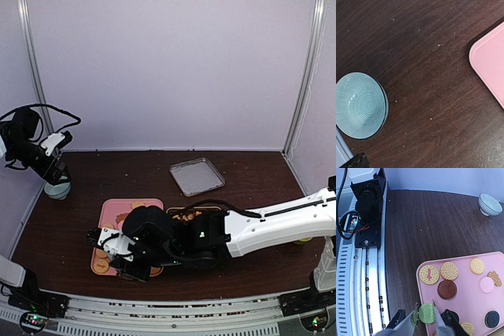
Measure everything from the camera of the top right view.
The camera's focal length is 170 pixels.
Q: If the gripper were to line up with the pink tray at pixel (496, 60), would it shift left or right?
A: Right
Q: Check whether the teal bowl at pixel (358, 105) sits less than 400 millimetres away from the jaw tips.
A: Yep
